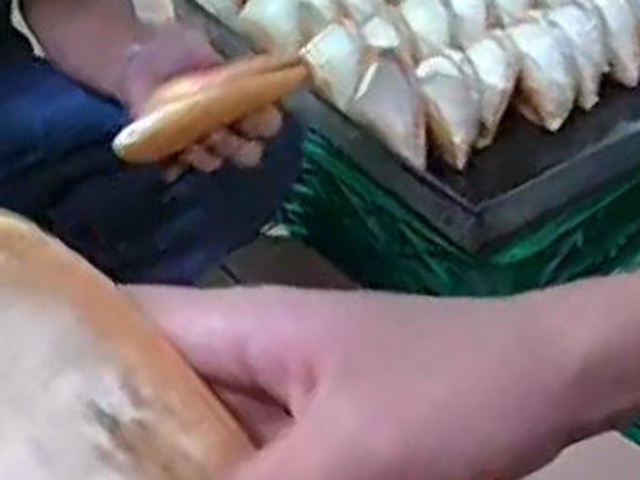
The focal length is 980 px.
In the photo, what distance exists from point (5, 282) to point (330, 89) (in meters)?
0.774

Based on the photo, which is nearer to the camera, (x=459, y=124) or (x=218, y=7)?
(x=459, y=124)

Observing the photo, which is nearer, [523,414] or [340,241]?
[523,414]

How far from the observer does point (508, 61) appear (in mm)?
962

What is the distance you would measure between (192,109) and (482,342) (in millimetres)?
377

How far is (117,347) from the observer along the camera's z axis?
0.782 ft

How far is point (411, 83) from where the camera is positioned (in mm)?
953

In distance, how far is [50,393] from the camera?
0.233m

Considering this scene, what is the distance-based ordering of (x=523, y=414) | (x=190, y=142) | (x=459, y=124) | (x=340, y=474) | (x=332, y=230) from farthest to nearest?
(x=332, y=230)
(x=459, y=124)
(x=190, y=142)
(x=523, y=414)
(x=340, y=474)

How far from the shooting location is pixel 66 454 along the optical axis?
23.6cm

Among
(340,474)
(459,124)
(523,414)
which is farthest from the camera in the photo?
(459,124)

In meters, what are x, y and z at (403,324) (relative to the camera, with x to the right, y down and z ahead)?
(0.021, 0.021, 0.242)

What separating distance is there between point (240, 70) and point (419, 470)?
413mm

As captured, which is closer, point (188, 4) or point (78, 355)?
point (78, 355)

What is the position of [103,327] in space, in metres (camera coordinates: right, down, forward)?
(-0.052, 0.021, 0.238)

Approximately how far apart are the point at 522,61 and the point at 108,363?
2.627 ft

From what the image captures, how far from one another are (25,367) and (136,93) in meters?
0.488

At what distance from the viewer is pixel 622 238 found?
103.2 cm

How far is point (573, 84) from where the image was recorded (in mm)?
1002

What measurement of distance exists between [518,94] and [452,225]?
190 mm

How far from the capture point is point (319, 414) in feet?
0.747

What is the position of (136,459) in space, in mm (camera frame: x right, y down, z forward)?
(-43, 52, 231)

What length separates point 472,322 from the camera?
244mm
